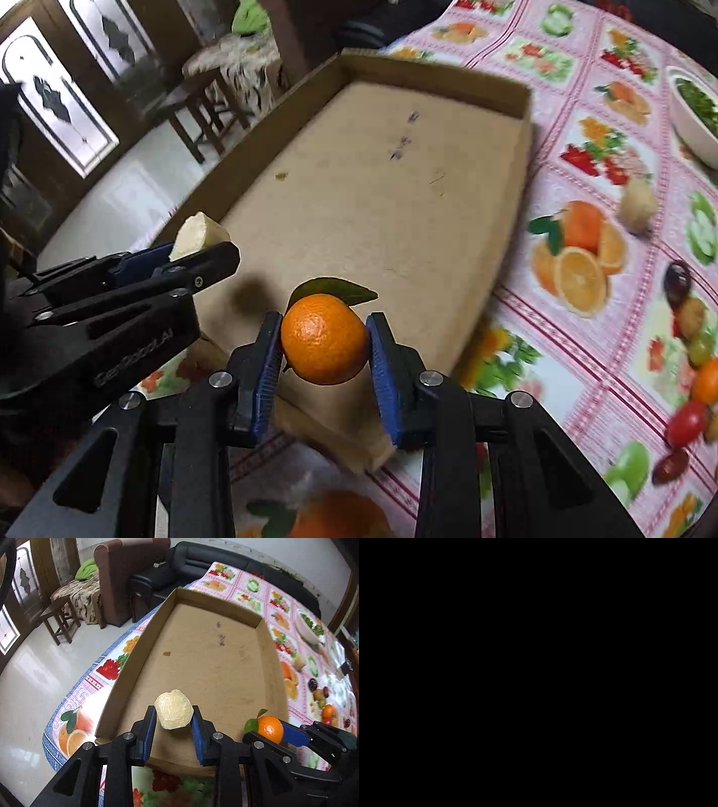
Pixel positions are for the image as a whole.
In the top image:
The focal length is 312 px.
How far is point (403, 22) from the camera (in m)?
1.03
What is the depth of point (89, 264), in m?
0.14
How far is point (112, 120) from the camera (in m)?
2.23
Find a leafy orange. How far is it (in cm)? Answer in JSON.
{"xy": [323, 339], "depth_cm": 9.9}
